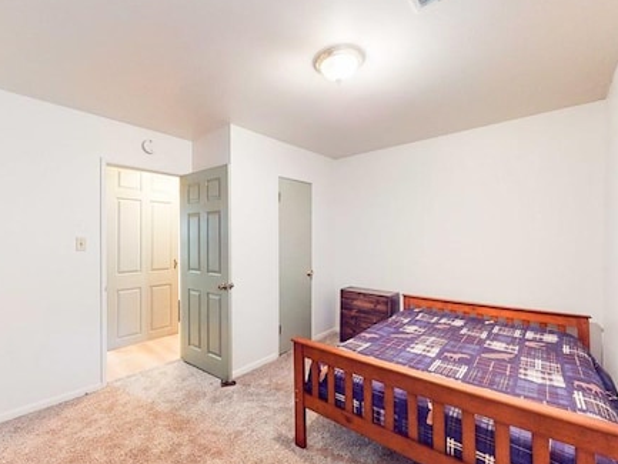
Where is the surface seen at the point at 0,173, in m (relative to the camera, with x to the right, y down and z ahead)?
(-2.14, -0.40, 2.01)

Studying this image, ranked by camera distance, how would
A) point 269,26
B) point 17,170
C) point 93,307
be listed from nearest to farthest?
1. point 269,26
2. point 17,170
3. point 93,307

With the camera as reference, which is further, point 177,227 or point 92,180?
point 177,227

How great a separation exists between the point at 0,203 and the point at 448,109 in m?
3.41

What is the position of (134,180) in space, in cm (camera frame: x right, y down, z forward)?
(-211, -61, 366)

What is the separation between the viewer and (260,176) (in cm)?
318

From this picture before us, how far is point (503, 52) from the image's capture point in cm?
193

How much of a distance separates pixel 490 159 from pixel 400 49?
183cm

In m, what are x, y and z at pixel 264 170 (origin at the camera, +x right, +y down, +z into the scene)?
(-0.48, -0.62, 3.23)

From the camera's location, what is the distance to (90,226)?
247cm

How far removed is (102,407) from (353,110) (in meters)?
3.00

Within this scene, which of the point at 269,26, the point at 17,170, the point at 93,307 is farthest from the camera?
the point at 93,307

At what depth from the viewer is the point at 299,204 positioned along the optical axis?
3.71 metres

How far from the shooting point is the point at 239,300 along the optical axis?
2.91m

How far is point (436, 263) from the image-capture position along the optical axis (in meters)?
3.49

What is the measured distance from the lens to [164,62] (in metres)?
1.81

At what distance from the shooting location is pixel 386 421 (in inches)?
64.1

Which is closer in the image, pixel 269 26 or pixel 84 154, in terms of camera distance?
pixel 269 26

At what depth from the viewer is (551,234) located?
9.65 ft

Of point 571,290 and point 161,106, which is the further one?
point 571,290

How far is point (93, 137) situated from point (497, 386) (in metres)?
3.26

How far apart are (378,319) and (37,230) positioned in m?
3.14

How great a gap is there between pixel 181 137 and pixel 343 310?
2535 millimetres
